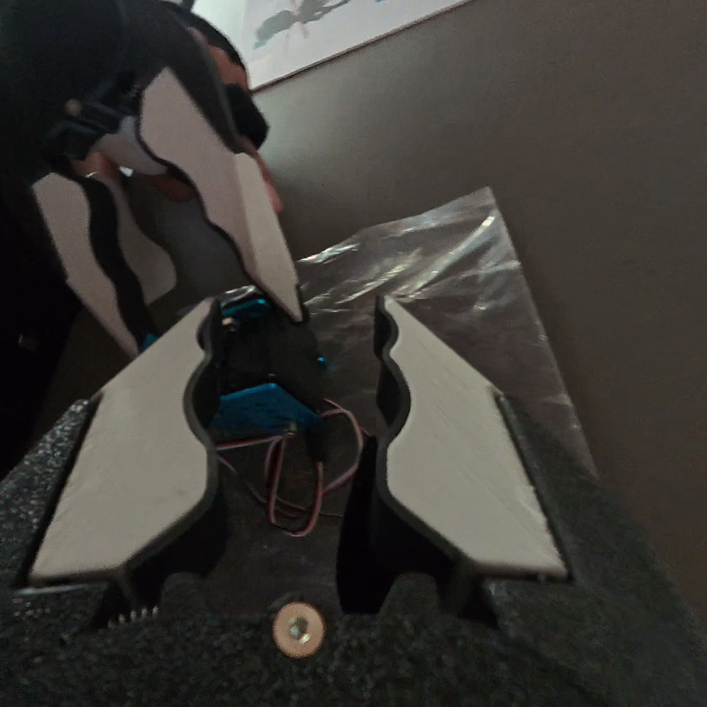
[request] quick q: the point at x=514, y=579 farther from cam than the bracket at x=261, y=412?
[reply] No
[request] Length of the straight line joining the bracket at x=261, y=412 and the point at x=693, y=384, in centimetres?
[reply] 14 cm
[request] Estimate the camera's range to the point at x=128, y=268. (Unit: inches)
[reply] 7 in
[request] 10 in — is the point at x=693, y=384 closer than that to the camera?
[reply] Yes
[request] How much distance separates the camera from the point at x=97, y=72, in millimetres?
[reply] 149 mm
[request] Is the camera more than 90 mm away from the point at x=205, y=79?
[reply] Yes
